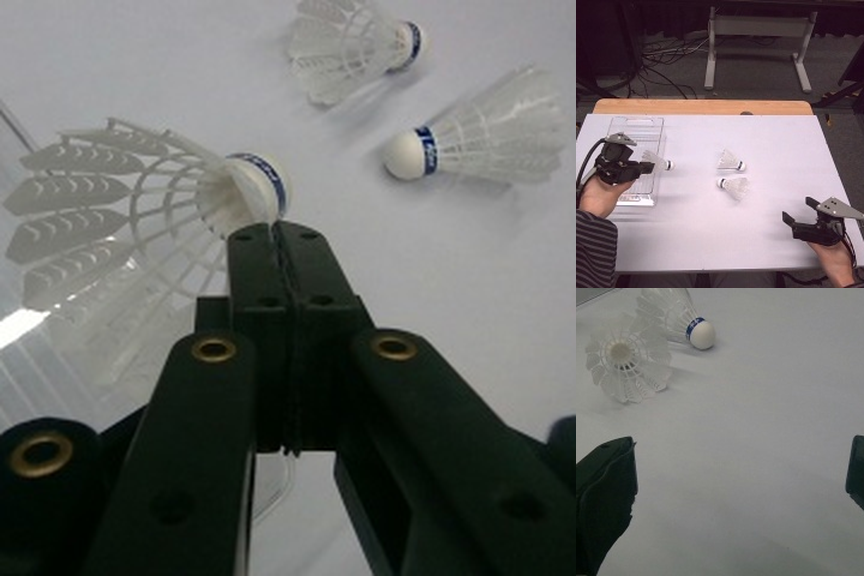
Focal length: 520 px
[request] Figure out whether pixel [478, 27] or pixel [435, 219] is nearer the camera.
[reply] Pixel [435, 219] is the nearer one.
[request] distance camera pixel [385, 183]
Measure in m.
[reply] I'd say 0.296 meters.
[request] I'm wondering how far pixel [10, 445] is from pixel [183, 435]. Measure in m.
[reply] My estimate is 0.021 meters.
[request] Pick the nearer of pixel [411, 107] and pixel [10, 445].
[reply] I'd say pixel [10, 445].
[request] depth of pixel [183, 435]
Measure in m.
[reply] That's 0.061 meters.
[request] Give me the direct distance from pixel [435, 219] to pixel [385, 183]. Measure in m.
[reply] roughly 0.034 meters
